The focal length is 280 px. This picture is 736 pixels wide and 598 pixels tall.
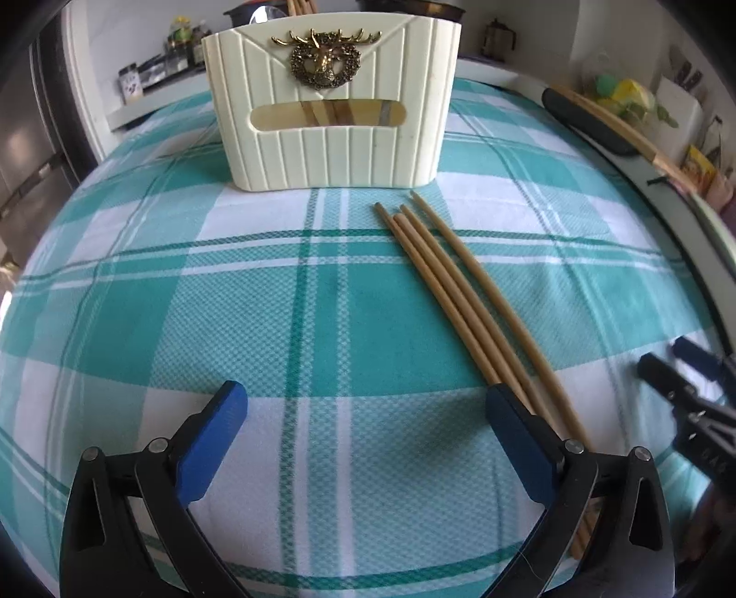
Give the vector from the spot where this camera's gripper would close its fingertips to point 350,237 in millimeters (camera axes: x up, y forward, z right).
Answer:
(75, 34, -9)

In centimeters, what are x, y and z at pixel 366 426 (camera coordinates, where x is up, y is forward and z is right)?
(-4.8, 10.6, 0.0)

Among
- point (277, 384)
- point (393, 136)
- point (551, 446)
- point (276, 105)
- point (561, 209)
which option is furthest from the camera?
point (561, 209)

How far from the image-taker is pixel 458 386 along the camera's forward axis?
0.379 ft

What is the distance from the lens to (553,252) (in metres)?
0.166

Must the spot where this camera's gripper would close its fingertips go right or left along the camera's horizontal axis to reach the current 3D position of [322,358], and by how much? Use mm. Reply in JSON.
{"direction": "left", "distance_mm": 19}

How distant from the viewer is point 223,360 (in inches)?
4.70

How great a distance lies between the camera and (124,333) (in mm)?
123

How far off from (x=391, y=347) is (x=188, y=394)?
97 millimetres

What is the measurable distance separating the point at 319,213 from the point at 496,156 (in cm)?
19.9

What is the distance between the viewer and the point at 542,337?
0.129m

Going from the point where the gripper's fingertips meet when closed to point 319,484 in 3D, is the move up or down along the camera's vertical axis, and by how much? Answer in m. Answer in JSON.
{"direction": "down", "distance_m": 0.033}

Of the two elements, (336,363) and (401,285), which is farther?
(401,285)

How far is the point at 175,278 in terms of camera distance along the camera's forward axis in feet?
0.480

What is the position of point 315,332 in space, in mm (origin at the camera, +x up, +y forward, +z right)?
(-13, 129, -23)

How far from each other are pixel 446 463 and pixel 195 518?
0.108 metres

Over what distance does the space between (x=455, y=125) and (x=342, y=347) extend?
0.307m

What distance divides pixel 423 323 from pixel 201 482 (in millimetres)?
114

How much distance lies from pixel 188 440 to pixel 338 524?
62mm

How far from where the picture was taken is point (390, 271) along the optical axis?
0.493 ft

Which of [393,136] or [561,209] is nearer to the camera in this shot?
[393,136]

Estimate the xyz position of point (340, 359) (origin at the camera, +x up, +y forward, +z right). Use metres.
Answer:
(-0.024, 0.122, -0.011)

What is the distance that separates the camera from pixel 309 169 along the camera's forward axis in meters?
0.178

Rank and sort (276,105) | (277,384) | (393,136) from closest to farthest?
(277,384) < (276,105) < (393,136)

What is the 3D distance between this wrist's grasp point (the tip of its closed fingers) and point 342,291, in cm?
4.4

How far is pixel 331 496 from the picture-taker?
3.50 inches

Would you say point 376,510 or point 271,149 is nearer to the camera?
point 376,510
